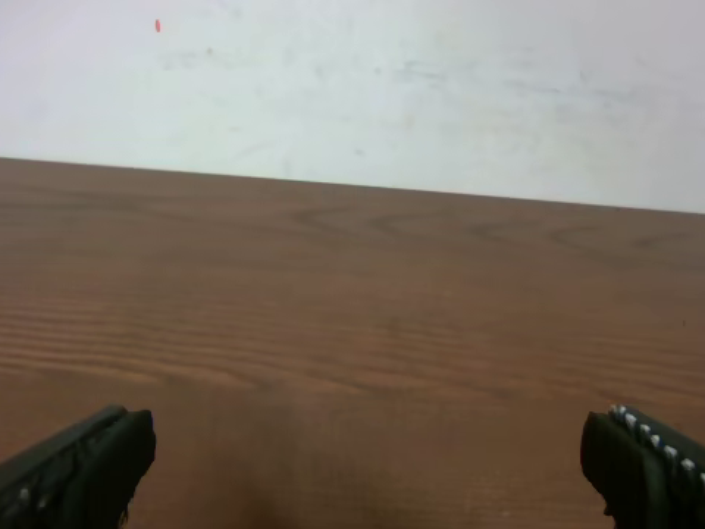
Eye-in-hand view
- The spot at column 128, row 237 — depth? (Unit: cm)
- 46.9 cm
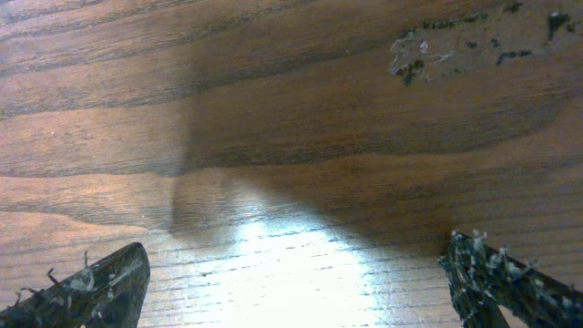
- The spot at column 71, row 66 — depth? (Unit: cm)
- 10.6 cm
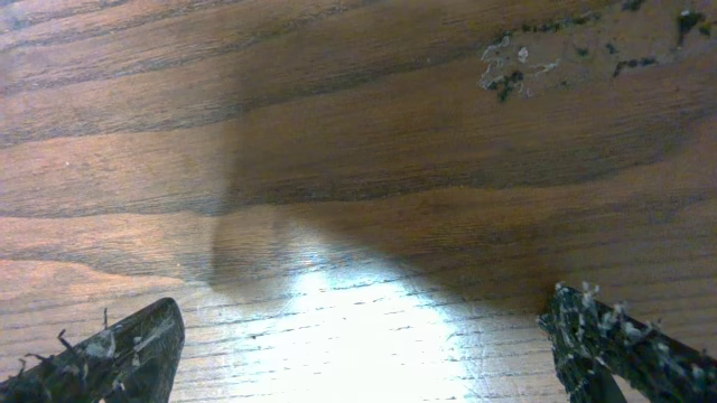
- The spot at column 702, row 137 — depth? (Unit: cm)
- 8.4 cm
